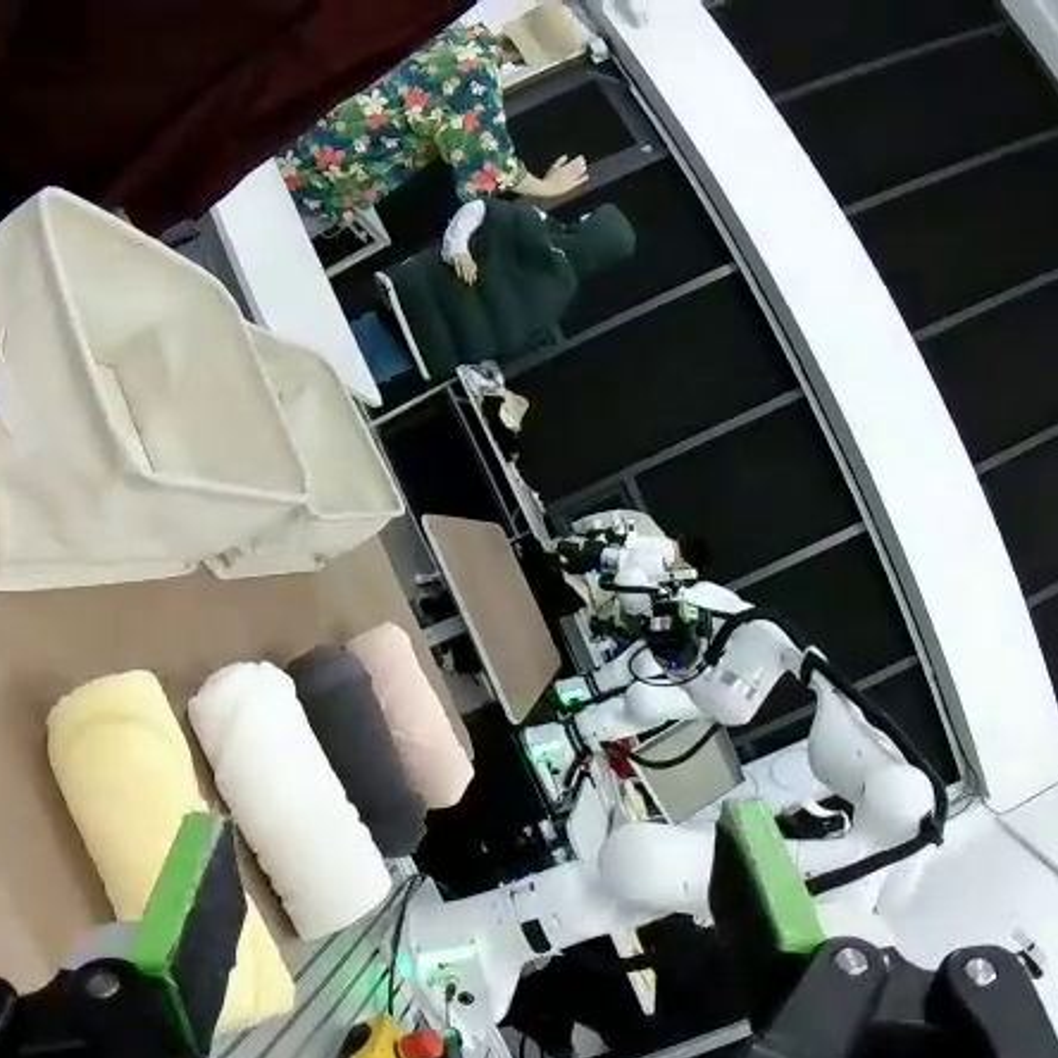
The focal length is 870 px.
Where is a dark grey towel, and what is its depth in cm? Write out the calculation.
Pixel: (332, 680)
Edge pixels: (318, 649), (404, 853)
Apparent size = √((404 - 318)² + (853 - 649)²) = 221 px
Physical size ≈ 20.3 cm
Distance from the camera = focal length · physical size / apparent size = 870 · 20.3 / 221 = 79.9 cm
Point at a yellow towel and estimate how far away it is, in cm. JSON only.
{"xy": [120, 756], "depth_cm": 44.0}
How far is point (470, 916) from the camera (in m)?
1.092
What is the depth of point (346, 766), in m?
0.761
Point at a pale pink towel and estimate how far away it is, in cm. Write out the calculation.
Pixel: (437, 768)
Edge pixels: (370, 633), (454, 801)
Apparent size = √((454 - 370)² + (801 - 633)²) = 188 px
Physical size ≈ 21.0 cm
Distance from the camera = focal length · physical size / apparent size = 870 · 21.0 / 188 = 97.2 cm
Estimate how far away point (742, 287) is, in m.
4.090
